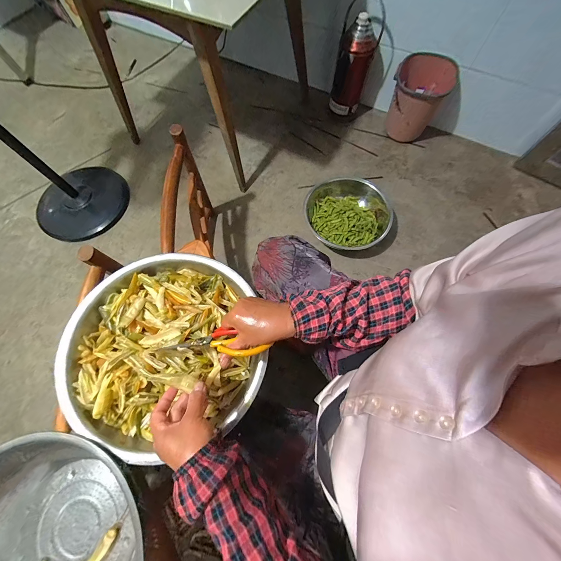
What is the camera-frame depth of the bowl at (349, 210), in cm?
104.6
